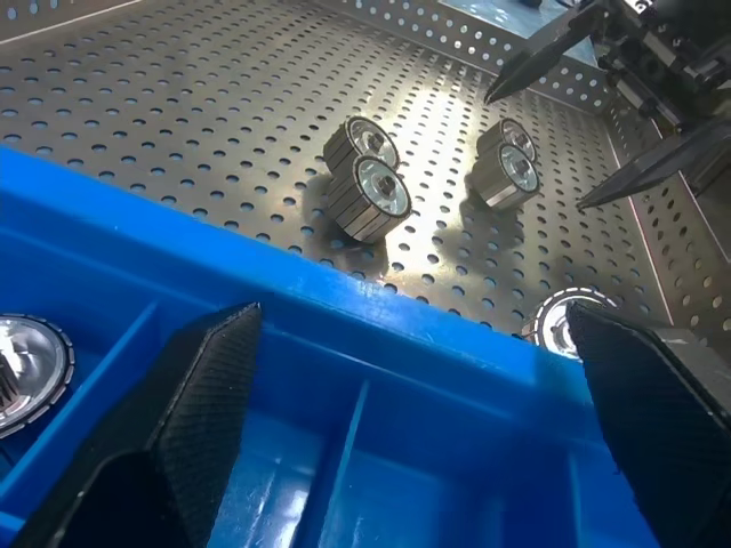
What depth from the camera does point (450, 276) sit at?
0.225m

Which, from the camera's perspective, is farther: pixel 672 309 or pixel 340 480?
pixel 672 309

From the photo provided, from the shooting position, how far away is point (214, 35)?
32.1cm

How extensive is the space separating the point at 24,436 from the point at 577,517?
129 mm

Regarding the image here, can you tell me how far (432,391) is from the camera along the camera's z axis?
4.24 inches

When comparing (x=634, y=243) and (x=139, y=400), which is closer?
(x=139, y=400)

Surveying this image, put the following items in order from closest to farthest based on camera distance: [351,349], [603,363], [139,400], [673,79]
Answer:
[139,400] < [603,363] < [351,349] < [673,79]

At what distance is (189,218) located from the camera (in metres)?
0.107

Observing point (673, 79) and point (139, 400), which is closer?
point (139, 400)

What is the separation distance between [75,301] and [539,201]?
0.930ft

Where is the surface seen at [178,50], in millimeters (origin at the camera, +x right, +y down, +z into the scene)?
(-122, -150, 289)

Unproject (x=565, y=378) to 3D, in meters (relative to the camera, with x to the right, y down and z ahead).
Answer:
(0.047, 0.023, 0.103)

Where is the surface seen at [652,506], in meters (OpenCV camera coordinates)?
(0.046, 0.036, 0.070)

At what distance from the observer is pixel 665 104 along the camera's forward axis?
21.3cm

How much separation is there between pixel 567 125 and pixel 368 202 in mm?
334

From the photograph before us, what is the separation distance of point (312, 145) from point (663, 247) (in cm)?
23.9

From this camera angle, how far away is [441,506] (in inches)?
5.09

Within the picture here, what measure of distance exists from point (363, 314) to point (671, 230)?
11.01 inches

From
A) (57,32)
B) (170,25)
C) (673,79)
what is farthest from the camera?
(170,25)

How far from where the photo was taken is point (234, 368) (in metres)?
0.083

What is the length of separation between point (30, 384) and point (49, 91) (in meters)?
0.189

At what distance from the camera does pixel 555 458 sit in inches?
4.42

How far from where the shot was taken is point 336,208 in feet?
0.691
